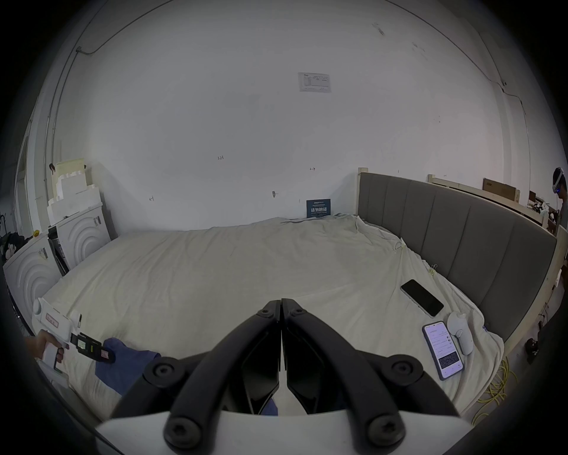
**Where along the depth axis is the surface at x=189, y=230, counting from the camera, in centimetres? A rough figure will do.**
Roughly 116 cm from the viewpoint.

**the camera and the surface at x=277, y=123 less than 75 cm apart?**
no

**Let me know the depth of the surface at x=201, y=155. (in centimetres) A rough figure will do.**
Around 98 cm.

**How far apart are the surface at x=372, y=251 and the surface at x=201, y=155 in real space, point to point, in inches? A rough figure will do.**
My estimate is 45 in.

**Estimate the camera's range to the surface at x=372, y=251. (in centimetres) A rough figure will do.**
About 62 cm from the camera.

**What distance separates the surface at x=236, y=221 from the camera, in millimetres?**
1164 mm or so.

